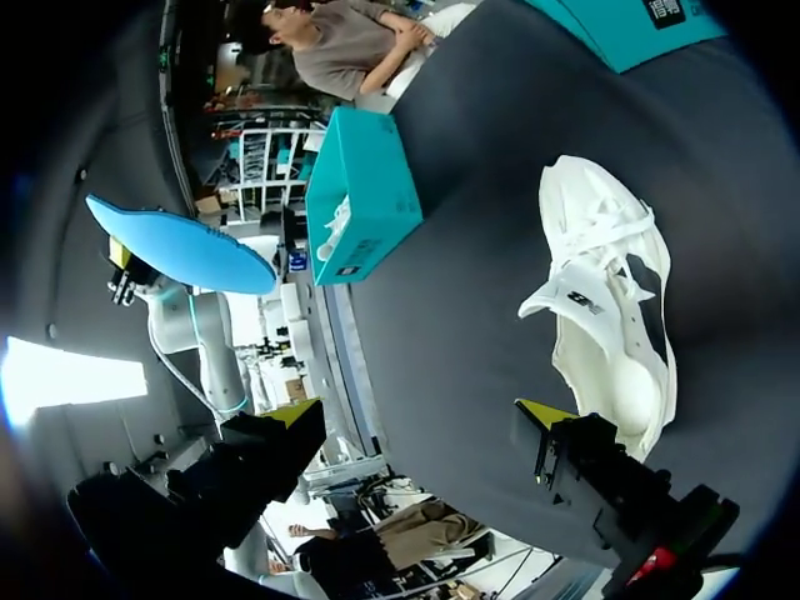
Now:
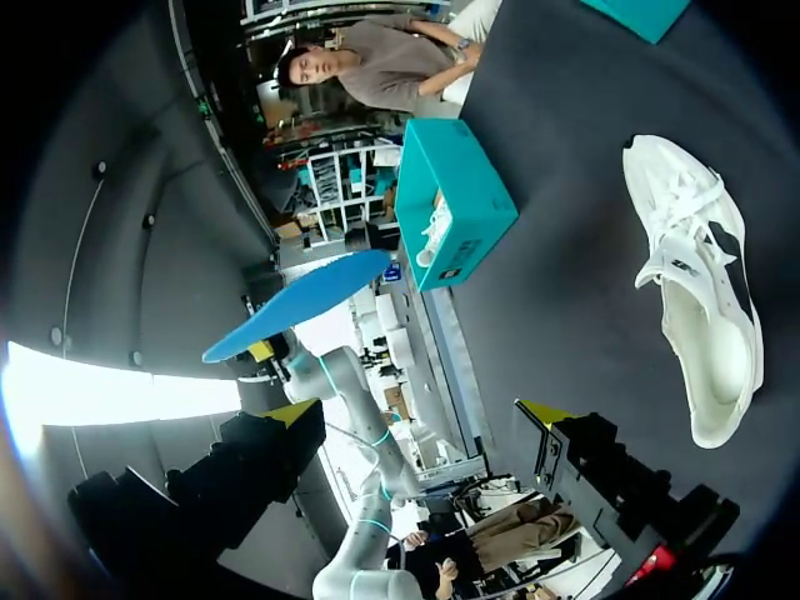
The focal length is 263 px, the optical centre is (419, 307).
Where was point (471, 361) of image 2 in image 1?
[365, 361]
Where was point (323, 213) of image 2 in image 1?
[244, 190]
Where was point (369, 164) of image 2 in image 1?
[299, 147]
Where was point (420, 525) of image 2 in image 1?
[330, 522]
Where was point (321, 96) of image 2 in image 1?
[275, 69]
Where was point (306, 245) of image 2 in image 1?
[223, 222]
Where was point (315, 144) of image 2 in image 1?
[253, 117]
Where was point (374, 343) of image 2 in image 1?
[277, 332]
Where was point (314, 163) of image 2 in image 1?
[246, 137]
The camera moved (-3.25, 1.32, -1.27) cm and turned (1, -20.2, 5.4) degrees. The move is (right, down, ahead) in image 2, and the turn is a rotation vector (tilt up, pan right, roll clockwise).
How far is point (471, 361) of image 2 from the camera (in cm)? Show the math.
Match in image 1: (365, 361)
Lens distortion: small
Corrected for the turn = (365, 361) rotated by (-1, 20.2, -5.4) degrees = (464, 366)
Disparity in x = 464 - 471 = -7 px, too small to triangulate
Depth ≈ 86.4 cm
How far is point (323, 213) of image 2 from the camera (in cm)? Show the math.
Match in image 1: (244, 190)
Lens distortion: too large to triangulate
Depth ≈ 420.0 cm
